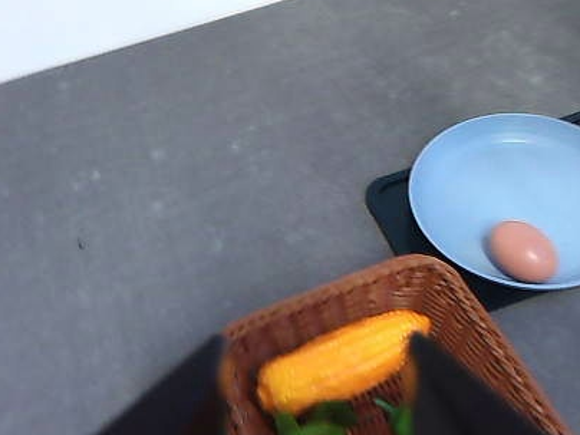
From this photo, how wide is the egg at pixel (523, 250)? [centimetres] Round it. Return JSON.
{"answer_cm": 6}
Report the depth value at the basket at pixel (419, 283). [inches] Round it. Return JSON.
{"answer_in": 20}
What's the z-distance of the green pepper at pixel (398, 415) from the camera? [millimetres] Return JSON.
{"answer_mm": 450}
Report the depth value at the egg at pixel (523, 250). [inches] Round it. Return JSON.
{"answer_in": 21}
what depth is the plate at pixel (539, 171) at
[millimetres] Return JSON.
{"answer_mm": 632}
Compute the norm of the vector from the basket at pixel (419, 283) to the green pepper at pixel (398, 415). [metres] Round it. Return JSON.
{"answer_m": 0.10}
